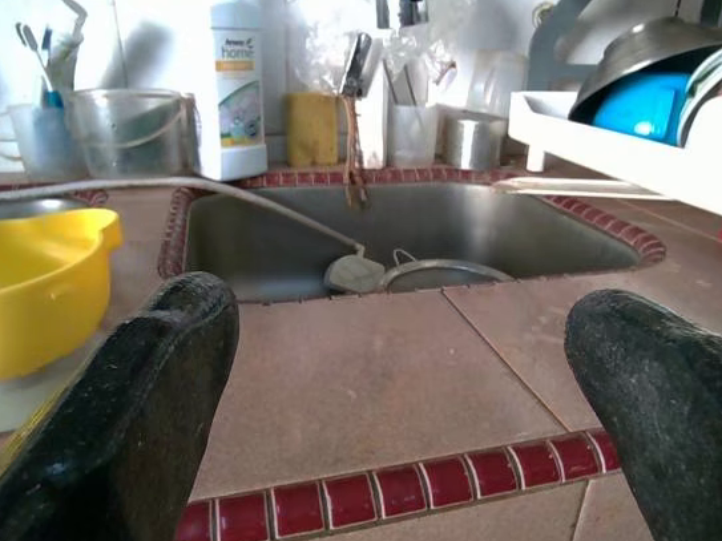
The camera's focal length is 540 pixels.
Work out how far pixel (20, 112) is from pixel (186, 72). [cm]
That's roughly 17.7 cm.
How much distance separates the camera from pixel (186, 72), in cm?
That's 58.9 cm.
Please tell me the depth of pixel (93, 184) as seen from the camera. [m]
0.561 m from the camera.
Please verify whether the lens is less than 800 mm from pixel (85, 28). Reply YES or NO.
YES
